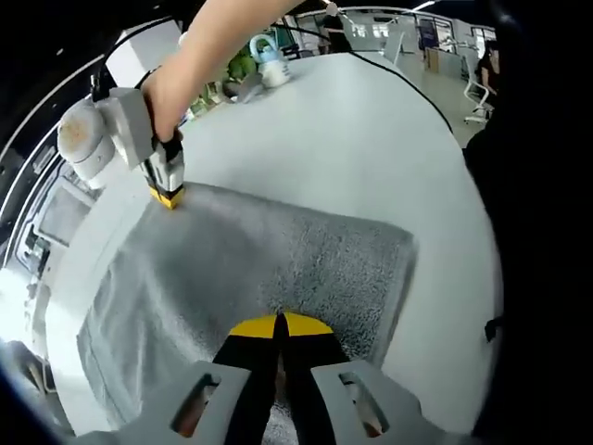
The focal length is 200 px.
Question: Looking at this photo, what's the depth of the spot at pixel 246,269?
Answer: About 5.5 inches.

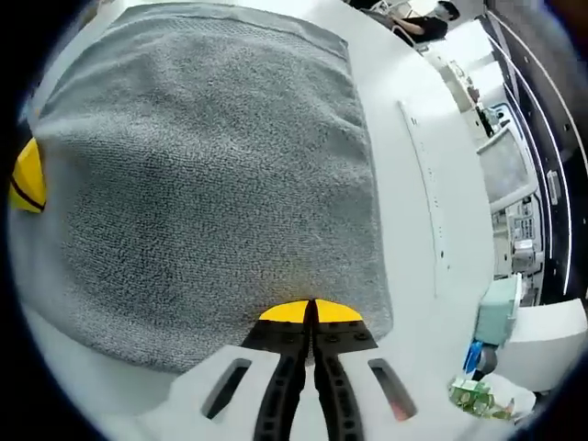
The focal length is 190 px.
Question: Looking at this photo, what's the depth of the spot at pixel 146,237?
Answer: About 3.0 inches.

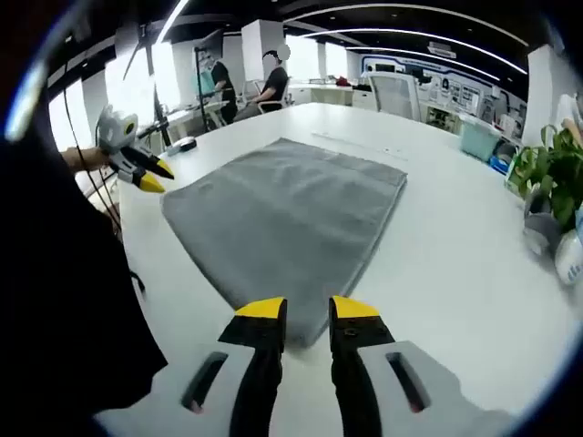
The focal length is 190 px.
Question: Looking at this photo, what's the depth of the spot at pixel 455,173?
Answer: About 14.4 inches.

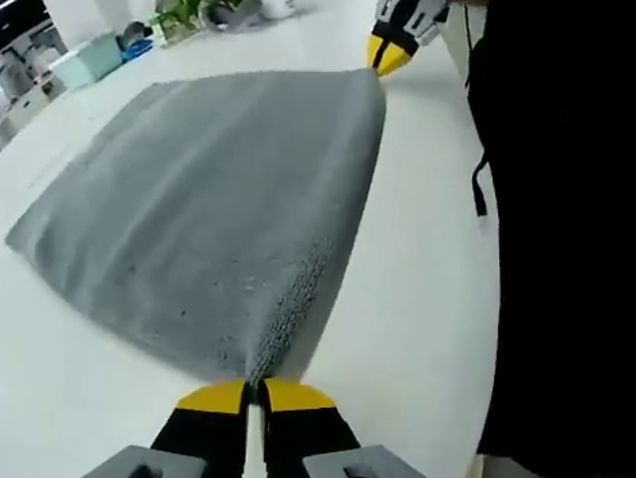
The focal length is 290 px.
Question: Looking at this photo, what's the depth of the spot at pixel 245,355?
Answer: About 5.0 inches.

